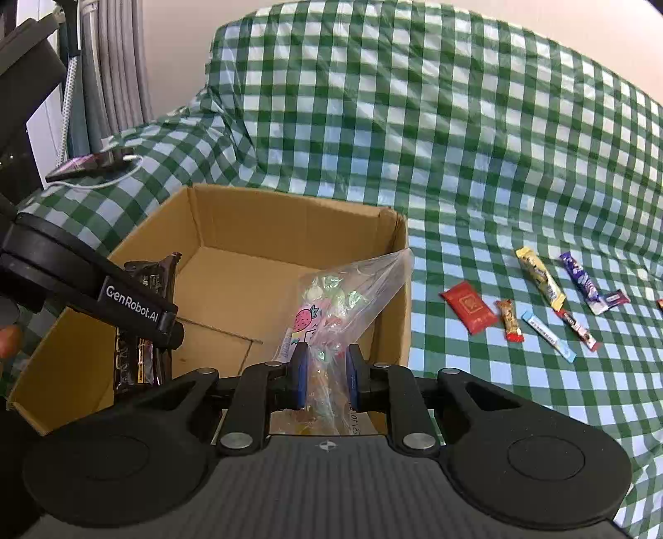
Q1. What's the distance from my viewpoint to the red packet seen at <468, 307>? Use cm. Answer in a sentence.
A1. The depth of the red packet seen at <468, 307> is 41.1 centimetres.

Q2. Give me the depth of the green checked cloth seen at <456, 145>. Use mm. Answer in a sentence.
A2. The distance from the camera to the green checked cloth seen at <456, 145> is 534 millimetres.

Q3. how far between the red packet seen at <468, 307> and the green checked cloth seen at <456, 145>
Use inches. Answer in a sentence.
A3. Taking depth into account, the red packet seen at <468, 307> and the green checked cloth seen at <456, 145> are 13.0 inches apart.

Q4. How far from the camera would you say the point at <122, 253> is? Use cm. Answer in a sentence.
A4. From the lens, the point at <122, 253> is about 27.3 centimetres away.

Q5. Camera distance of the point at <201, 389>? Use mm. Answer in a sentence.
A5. The point at <201, 389> sits 78 millimetres from the camera.

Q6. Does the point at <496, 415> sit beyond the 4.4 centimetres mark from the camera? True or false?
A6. True.

